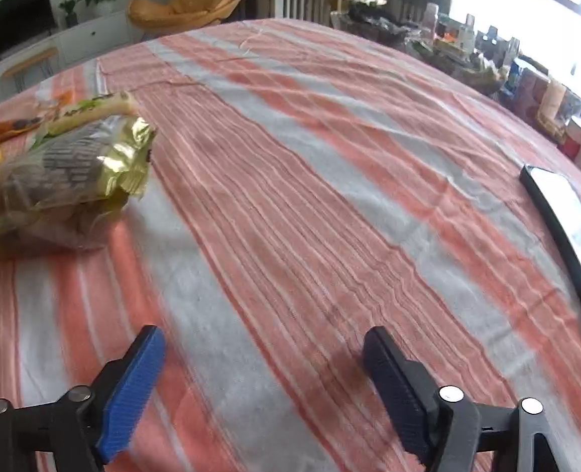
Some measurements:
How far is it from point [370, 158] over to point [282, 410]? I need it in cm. Around 17 centimeters.
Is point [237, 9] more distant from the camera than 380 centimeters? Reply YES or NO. NO.
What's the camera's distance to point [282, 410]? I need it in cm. Around 10 centimeters.
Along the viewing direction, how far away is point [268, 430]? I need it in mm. Around 96 millimeters.
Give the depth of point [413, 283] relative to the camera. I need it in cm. Around 14 centimeters.
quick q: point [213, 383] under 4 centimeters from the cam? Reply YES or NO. NO.
